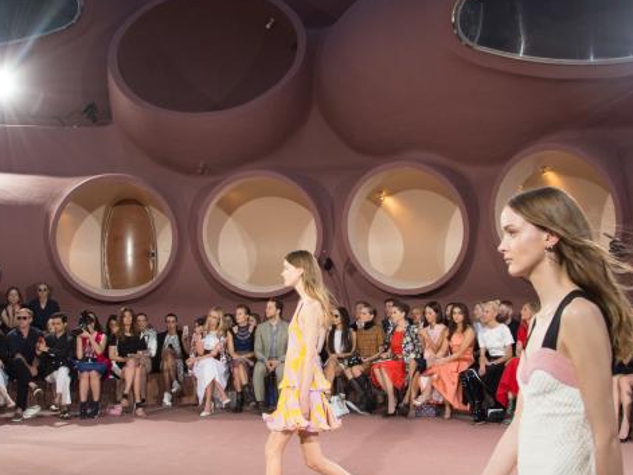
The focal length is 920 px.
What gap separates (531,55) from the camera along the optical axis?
45.5 ft

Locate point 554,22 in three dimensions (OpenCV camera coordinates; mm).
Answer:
(3520, -3205, 13960)

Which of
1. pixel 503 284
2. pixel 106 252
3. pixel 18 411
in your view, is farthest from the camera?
pixel 106 252

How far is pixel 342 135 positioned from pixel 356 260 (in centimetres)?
230

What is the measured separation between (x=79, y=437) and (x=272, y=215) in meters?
7.59

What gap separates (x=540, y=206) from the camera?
9.57 feet

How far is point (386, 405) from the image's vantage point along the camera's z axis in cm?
1221

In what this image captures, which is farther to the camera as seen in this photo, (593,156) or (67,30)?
(67,30)

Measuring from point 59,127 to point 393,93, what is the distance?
619 cm

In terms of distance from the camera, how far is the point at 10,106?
1753cm

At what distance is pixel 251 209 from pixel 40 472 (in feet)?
30.6

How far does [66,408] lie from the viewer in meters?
12.0

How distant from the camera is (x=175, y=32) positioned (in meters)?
17.3

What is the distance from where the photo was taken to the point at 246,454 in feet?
30.0

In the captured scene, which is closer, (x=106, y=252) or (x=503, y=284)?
(x=503, y=284)

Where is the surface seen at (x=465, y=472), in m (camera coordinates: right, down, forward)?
(1.27, 2.02, 8.17)

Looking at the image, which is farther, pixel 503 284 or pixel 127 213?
pixel 127 213

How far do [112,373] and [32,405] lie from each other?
3.79 feet

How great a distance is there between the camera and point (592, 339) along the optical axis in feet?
8.80

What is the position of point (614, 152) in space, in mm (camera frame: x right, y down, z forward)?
(4332, -1244, 13832)

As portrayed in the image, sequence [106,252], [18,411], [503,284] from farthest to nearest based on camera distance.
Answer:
[106,252]
[503,284]
[18,411]

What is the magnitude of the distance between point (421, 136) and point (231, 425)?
5.95 metres

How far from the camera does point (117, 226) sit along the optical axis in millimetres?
17165
